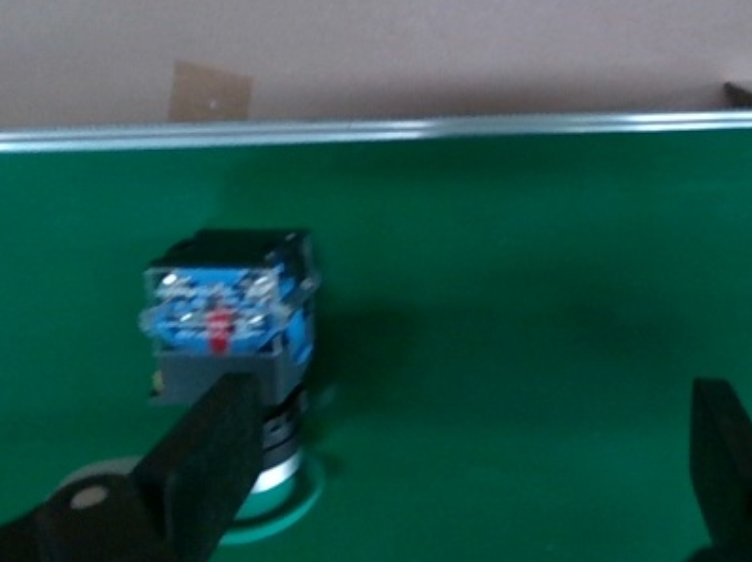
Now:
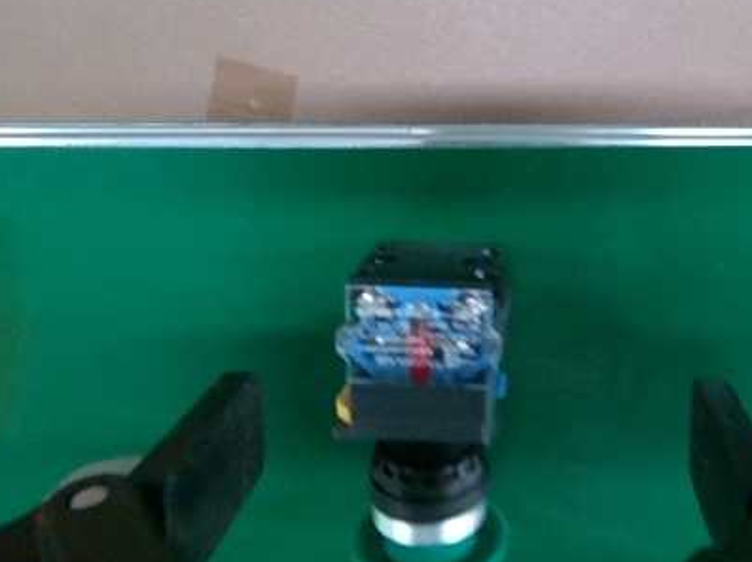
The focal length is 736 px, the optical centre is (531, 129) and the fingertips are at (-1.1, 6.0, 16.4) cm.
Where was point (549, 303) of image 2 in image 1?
[475, 276]
